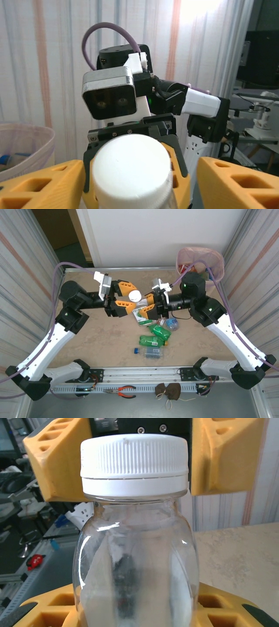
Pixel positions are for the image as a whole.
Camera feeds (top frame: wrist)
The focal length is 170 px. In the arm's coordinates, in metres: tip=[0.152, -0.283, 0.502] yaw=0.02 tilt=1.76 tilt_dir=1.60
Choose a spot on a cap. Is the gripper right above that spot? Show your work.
Cap: at (130, 169)
Where the gripper would land: (139, 165)
Error right in the picture ≈ -0.004 m
Error up in the picture ≈ -0.017 m
Picture right, in the arm's axes = (cos(yaw), sin(yaw)) = (cos(0.02), sin(0.02)) = (1.000, 0.020)
Picture up, in the arm's axes = (-sin(yaw), cos(yaw)) = (-0.020, 1.000)
Move = error right × picture right + error up × picture up = -0.004 × (1.000, 0.020) + (-0.017) × (-0.020, 1.000) = (-0.004, -0.017) m
New position = tip + move = (0.152, -0.283) + (-0.004, -0.017) = (0.148, -0.300) m
Length of the move = √((-0.004)² + (-0.017)²) = 0.017 m
Lined up (within 0.02 m)? 0.017 < 0.02, so yes
